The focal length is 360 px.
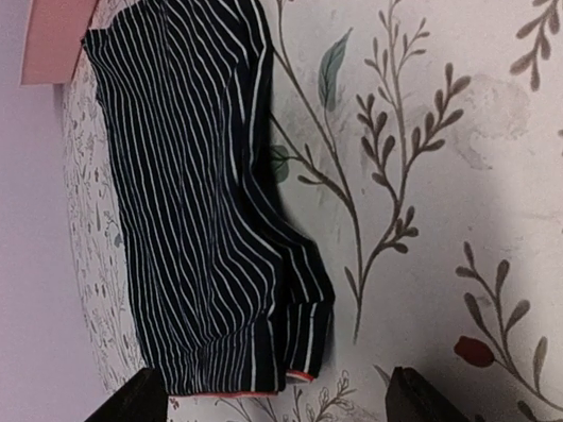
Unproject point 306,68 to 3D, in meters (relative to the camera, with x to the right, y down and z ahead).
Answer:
(0.009, -0.048, 0.117)

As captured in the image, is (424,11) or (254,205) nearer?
(424,11)

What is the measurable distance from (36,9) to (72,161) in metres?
0.222

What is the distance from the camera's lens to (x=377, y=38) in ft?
0.311

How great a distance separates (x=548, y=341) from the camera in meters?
0.065

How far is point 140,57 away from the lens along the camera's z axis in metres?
0.202

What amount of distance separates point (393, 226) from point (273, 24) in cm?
8.9

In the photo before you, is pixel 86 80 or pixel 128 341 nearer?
pixel 128 341

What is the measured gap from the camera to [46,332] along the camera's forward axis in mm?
440

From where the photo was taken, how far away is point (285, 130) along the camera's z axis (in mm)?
127

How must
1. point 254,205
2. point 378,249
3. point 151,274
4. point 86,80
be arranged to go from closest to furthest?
point 378,249 < point 254,205 < point 151,274 < point 86,80

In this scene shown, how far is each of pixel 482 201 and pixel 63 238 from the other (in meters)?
0.579

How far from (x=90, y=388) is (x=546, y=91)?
60.1cm

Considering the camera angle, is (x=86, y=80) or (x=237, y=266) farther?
(x=86, y=80)

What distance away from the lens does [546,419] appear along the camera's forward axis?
0.208 feet

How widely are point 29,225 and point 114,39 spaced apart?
1.301ft

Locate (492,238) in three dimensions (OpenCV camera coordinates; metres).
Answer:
(0.050, 0.007, 0.076)

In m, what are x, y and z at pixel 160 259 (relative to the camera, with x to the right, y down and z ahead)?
(-0.067, 0.027, 0.194)

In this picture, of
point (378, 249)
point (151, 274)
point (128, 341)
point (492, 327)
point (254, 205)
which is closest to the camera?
point (492, 327)

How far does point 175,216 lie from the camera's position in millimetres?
178

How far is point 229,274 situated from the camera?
0.135 meters

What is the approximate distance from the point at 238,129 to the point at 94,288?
36.8cm

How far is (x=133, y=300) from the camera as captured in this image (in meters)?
0.231
